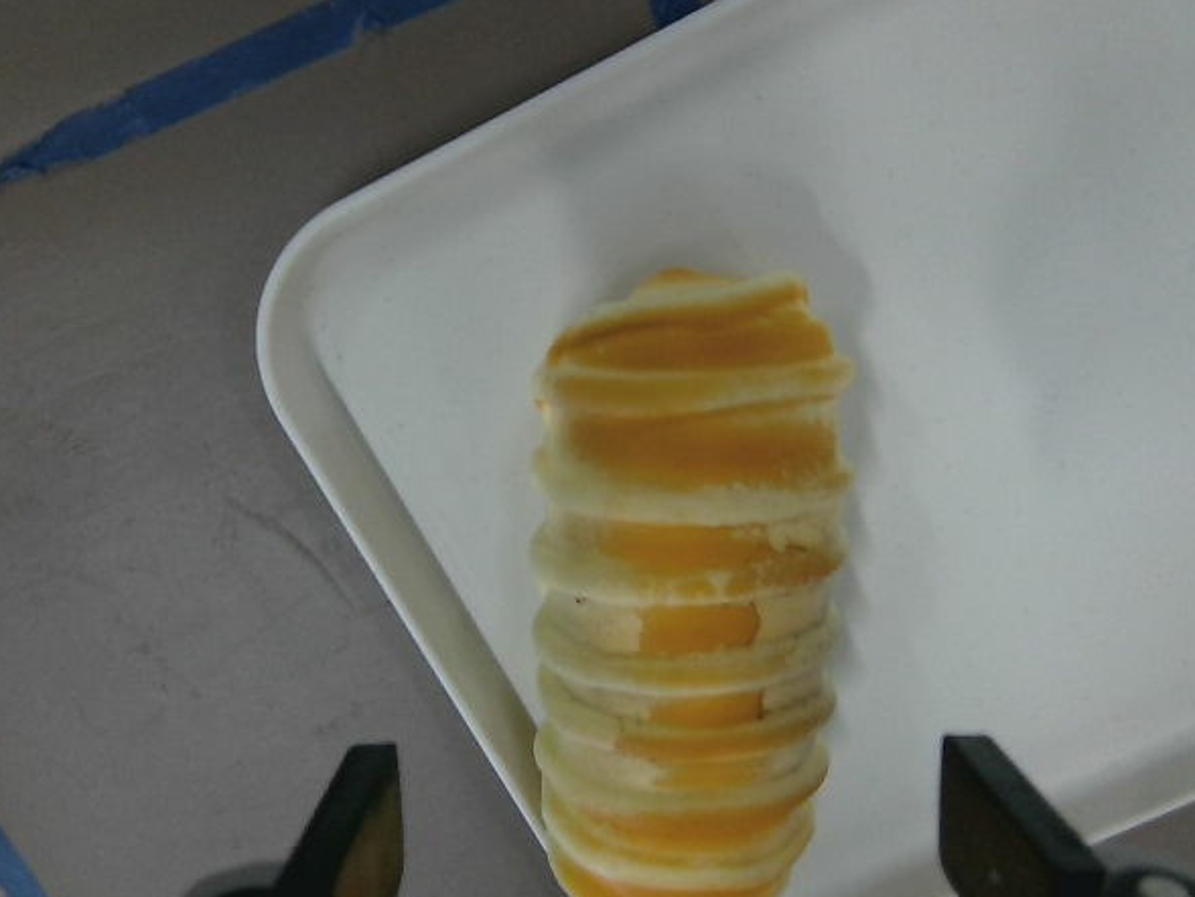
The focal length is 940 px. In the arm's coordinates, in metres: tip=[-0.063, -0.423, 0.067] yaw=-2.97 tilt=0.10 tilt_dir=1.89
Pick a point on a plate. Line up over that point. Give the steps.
Plate: at (980, 134)
Going straight down, the gripper lands at: (651, 684)
Offset right in the picture ~ 0.075 m
Offset up in the picture ~ 0.108 m
Picture right, in the arm's axes = (cos(yaw), sin(yaw)) = (cos(-2.97), sin(-2.97)) = (-0.985, -0.171)
Picture up, in the arm's axes = (-sin(yaw), cos(yaw)) = (0.171, -0.985)
Move = offset right * picture right + offset up * picture up = 0.075 * (-0.985, -0.171) + 0.108 * (0.171, -0.985) = (-0.055, -0.119) m
Goal = tip + move = (-0.063, -0.423) + (-0.055, -0.119) = (-0.118, -0.542) m
Distance to move = sqrt((-0.055)**2 + (-0.119)**2) = 0.131 m
Lined up to begin with (within 0.02 m)? 0.131 >= 0.02, so no
